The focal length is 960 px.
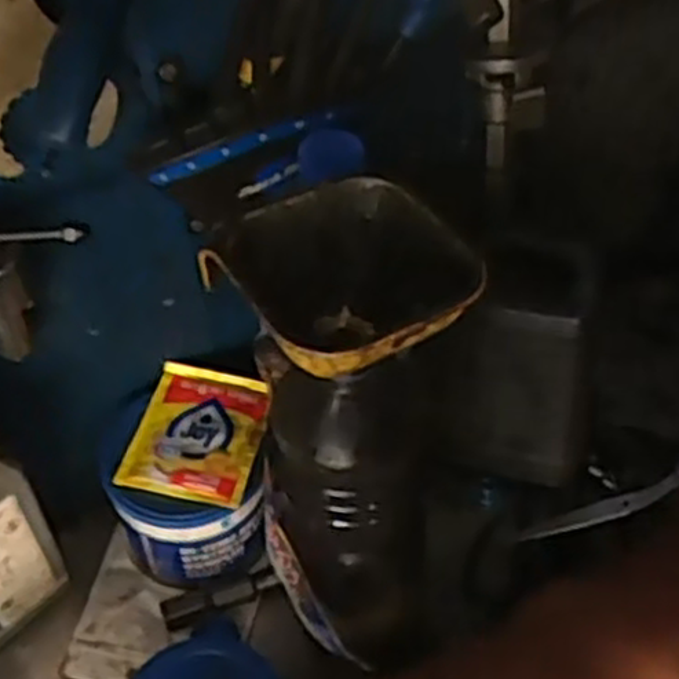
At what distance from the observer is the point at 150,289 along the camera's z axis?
593mm

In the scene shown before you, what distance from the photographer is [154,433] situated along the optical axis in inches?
23.88

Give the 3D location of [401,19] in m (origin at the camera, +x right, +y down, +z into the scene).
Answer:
(0.032, -0.168, 0.507)

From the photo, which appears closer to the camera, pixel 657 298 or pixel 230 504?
pixel 230 504

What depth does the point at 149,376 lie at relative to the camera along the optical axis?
2.086 feet

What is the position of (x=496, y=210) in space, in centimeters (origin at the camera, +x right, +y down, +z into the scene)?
(10.3, -8.5, 63.6)

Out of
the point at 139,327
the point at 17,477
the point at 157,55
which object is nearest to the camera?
the point at 157,55

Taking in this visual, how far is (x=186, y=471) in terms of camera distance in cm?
58.6

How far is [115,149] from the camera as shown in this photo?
498 mm

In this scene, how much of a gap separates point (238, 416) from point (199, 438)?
0.03 metres

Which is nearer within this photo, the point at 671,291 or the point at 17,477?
the point at 17,477

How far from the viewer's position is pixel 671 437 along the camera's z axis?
0.63 metres

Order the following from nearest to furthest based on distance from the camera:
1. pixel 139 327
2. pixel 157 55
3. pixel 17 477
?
pixel 157 55
pixel 17 477
pixel 139 327

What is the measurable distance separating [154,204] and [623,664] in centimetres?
35.6

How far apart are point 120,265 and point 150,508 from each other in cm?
14.7

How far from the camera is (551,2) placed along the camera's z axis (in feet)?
1.91

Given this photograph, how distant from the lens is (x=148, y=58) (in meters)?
0.49

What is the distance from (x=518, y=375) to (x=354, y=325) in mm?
205

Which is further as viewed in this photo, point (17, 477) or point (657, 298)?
point (657, 298)

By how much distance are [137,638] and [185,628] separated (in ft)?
0.10

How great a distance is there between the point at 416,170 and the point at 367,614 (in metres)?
0.27

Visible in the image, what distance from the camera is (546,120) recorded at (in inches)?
22.04

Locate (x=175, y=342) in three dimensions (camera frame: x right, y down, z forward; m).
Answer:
(-0.108, 0.002, 0.631)
